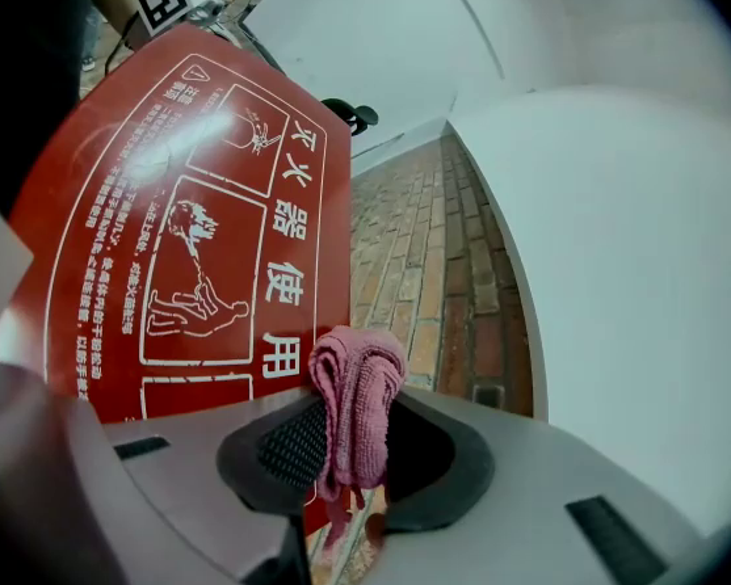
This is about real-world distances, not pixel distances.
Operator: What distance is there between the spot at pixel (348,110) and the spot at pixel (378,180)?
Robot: I get 0.973 m.
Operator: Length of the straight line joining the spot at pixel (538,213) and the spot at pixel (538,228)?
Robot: About 0.041 m, straight-line.
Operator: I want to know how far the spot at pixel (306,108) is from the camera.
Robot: It's 0.126 m away.
